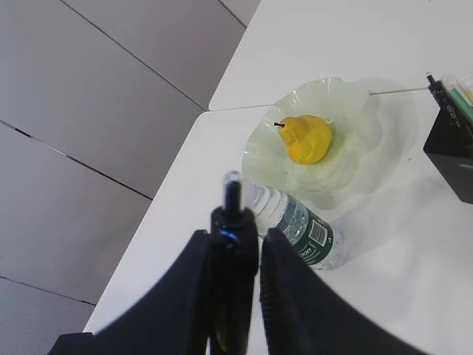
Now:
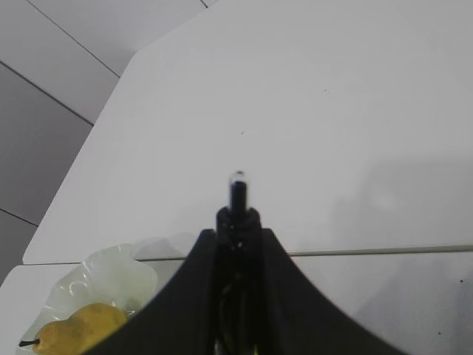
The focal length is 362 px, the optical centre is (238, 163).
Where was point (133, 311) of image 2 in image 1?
[330, 126]
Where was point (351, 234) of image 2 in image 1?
out of view
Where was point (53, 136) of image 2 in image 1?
[204, 21]
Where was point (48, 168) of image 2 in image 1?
[199, 50]
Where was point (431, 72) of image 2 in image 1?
out of view
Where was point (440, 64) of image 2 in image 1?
out of view
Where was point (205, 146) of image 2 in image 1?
[389, 13]
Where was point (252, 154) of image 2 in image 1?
[442, 16]
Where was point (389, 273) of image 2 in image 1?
out of view
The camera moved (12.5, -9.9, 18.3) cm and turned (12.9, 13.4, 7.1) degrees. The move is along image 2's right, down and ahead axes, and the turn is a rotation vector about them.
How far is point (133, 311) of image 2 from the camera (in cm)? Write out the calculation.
Same point in image 1: (330, 126)
Lens distortion: small
Corrected for the turn = (330, 126) rotated by (-12.9, -13.4, -7.1) degrees = (243, 202)
Disparity in x = 243 - 133 = 110 px
Pixels from centre = 243 - 238 = 5 px
Depth = (focal length * move right - pixels from centre * move ahead) / disparity = (362 * 12.5 - 5 * 18.3) / 110 = (4525 - 91.5) / 110 = 4433.5 / 110 = 40.3 cm
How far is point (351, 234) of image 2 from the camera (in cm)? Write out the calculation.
Same point in image 1: out of view, so can't triangulate
Depth: about 29.6 cm
